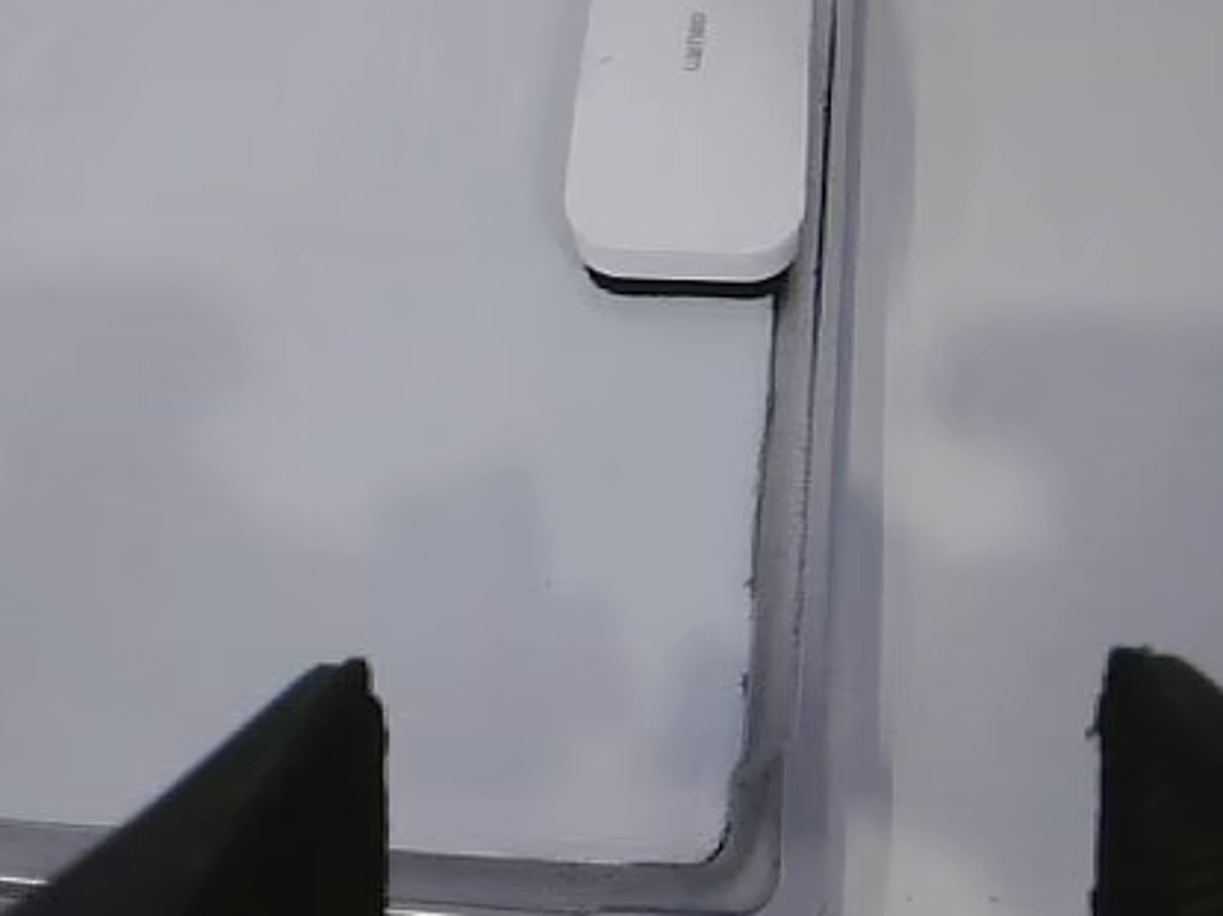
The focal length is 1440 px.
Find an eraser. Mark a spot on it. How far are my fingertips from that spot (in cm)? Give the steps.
Where the fingertips would meet: pixel (735, 749), depth ≈ 12.1 cm
Eraser: pixel (691, 98), depth ≈ 38.0 cm
Forward = object depth - fingertip depth = 38.0 - 12.1 = 25.9 cm
Right of the fingertips ≈ -1.4 cm
Down from the fingertips ≈ -11.7 cm
Straight-line distance = √(forward² + right² + down²) = √(25.9² + (-1.4)² + (-11.7)²) = 28.5 cm
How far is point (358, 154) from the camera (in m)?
0.413
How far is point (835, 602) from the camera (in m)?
0.343
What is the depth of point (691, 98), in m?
0.380
